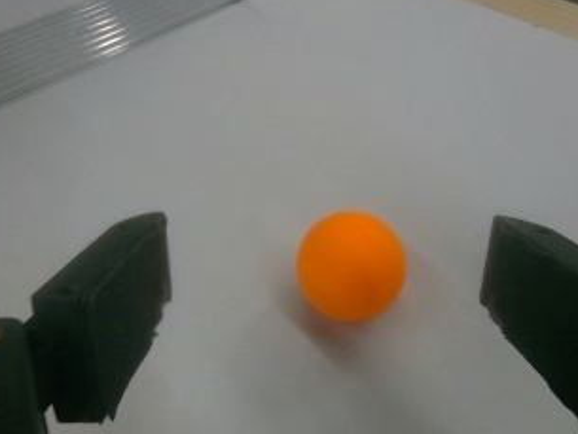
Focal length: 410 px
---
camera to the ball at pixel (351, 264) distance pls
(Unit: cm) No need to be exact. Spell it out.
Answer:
Fourteen centimetres
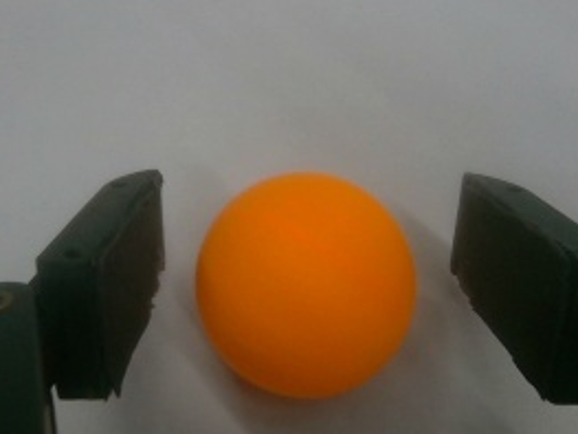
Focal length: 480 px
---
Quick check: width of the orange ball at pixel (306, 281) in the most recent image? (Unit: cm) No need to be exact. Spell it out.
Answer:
Four centimetres
